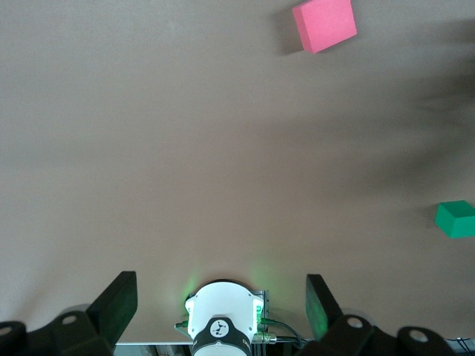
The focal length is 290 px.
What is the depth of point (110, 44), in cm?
42.7
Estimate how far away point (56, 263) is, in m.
0.643
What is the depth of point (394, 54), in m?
0.434
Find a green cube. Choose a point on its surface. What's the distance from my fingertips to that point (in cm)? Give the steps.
Where the fingertips would meet: pixel (221, 289), depth: about 16.4 cm
Green cube: pixel (456, 215), depth: about 53.1 cm
Forward = object depth - fingertip depth = 53.1 - 16.4 = 36.7 cm
Right of the fingertips: about 41.3 cm
Down from the fingertips: about 0.2 cm
Total distance = sqrt(forward^2 + right^2 + down^2) = sqrt(36.7^2 + 41.3^2 + 0.2^2) = 55.3 cm
